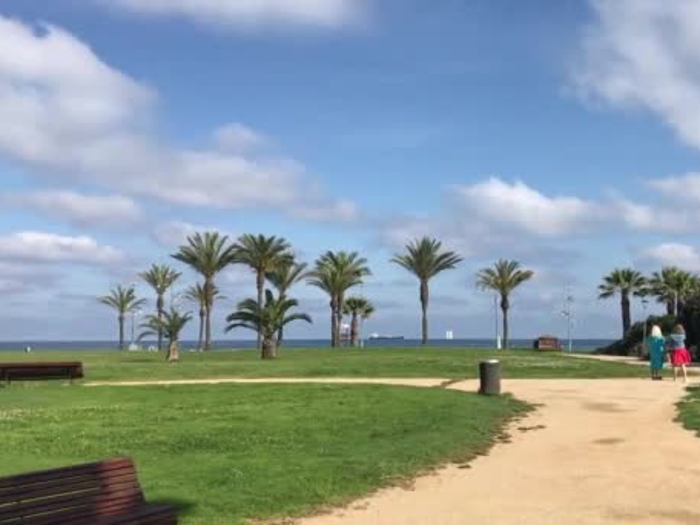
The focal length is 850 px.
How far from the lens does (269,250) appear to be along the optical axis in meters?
59.3

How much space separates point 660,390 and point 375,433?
1062 centimetres

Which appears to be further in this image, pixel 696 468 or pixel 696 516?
pixel 696 468

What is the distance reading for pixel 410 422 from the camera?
13.9 meters

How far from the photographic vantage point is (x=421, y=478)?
9885 mm

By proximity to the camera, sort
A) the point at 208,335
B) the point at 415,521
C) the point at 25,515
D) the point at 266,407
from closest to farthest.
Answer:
the point at 25,515, the point at 415,521, the point at 266,407, the point at 208,335

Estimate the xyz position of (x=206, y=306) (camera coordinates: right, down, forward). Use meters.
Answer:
(-10.71, 3.28, 64.50)

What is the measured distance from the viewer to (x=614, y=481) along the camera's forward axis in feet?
31.3

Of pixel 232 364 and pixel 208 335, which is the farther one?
pixel 208 335

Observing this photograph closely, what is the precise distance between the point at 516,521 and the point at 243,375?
68.8ft

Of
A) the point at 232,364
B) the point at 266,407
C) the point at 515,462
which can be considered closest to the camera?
the point at 515,462

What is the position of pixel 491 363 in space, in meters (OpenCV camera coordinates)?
(3.23, 2.29, 19.30)

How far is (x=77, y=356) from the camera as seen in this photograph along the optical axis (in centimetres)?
4499

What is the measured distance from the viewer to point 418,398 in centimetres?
1755

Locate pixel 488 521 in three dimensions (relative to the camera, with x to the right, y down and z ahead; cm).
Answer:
(127, 237, 776)

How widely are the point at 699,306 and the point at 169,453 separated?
3763 centimetres

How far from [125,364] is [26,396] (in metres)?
15.5

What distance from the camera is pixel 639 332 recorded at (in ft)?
169

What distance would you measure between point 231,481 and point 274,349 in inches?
1324

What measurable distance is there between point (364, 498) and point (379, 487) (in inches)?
20.3

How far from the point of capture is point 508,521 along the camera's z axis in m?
7.73

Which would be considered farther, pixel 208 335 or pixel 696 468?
pixel 208 335

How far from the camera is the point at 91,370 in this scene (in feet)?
99.5
